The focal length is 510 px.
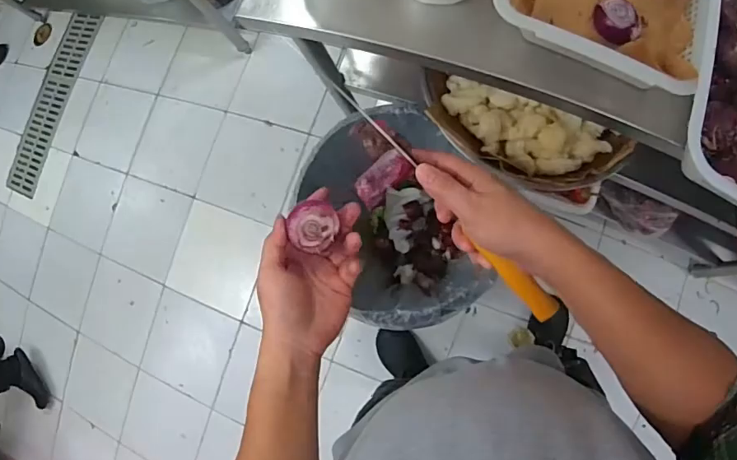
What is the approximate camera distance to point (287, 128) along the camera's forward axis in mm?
1606

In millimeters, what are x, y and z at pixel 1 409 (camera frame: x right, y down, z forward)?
(-1645, 801, 1739)

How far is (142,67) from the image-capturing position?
1.74m

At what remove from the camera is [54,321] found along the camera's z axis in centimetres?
169.6

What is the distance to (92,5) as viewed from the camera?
1808 millimetres

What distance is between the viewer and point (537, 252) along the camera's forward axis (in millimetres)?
393

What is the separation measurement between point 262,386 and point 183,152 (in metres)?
1.41

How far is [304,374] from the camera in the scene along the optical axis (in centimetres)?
45.7

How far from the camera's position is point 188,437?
1526mm

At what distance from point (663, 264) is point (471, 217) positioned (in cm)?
129.9

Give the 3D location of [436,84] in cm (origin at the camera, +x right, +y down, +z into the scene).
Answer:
(11.7, -24.5, 83.0)

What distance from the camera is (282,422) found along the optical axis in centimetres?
42.7

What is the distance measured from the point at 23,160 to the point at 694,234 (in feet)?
8.24

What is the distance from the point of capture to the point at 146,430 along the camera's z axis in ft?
5.20

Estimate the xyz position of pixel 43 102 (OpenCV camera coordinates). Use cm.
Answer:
(-138.9, -57.8, 182.5)
